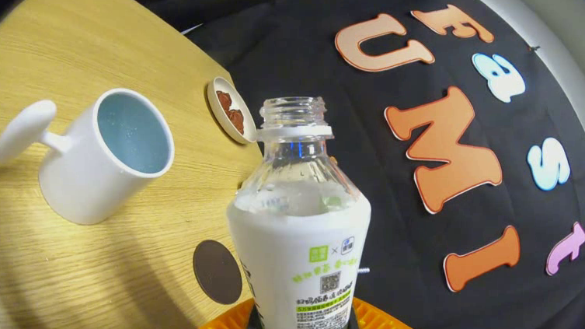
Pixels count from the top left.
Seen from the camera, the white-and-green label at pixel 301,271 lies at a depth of 8 cm.
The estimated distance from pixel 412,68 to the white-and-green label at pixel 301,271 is 88 cm.
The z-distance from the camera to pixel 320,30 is 86 cm.
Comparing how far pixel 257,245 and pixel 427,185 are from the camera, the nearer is pixel 257,245.
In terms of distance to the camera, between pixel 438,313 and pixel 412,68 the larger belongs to pixel 412,68.
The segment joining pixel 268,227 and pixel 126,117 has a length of 17 cm.
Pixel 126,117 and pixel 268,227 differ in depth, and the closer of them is pixel 268,227.
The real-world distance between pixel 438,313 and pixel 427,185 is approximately 47 cm.
